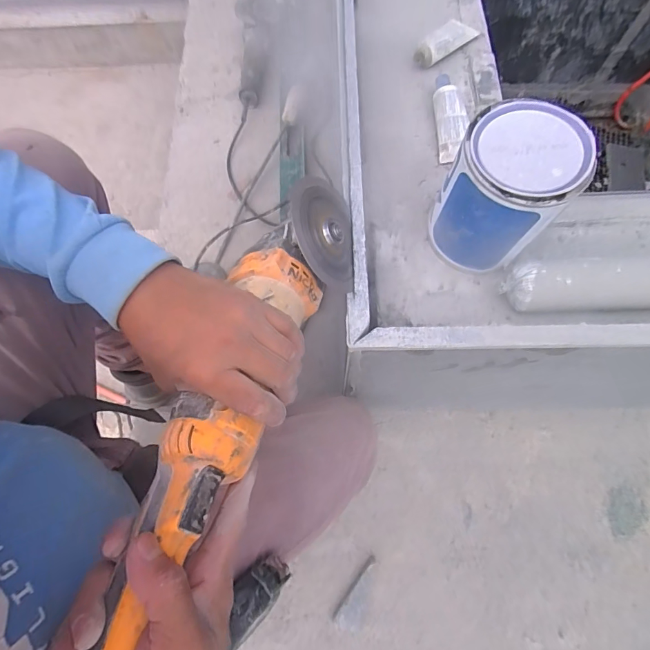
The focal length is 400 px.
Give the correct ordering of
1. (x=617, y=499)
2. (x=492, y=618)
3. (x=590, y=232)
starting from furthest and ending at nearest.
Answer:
(x=617, y=499), (x=492, y=618), (x=590, y=232)

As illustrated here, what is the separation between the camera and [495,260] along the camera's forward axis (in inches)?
15.29

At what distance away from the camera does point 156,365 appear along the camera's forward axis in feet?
0.859

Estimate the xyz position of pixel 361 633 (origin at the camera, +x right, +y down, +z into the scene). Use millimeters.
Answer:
(59, 499, 650)

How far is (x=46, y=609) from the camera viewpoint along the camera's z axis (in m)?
0.218

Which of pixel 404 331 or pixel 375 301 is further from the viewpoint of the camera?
pixel 375 301

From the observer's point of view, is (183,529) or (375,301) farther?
(375,301)

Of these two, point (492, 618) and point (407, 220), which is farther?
point (492, 618)

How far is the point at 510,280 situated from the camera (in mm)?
388

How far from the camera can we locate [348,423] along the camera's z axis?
557 millimetres

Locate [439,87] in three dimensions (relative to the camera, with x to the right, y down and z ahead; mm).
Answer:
(137, -284, 481)

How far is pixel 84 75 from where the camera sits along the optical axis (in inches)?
77.02

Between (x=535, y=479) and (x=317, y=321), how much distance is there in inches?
19.90

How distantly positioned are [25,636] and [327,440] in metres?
0.367

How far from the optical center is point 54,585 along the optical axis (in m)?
0.231

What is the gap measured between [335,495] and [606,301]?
37.0 centimetres

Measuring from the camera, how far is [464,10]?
561mm

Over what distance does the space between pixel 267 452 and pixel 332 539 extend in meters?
0.319

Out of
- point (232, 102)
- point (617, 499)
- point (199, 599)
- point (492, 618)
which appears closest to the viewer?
point (199, 599)

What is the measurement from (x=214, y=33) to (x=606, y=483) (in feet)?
4.583

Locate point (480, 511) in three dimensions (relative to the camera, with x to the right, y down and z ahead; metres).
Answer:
(0.276, 0.331, 0.712)

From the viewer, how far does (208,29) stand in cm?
109.6

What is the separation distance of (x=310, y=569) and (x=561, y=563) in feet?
1.409
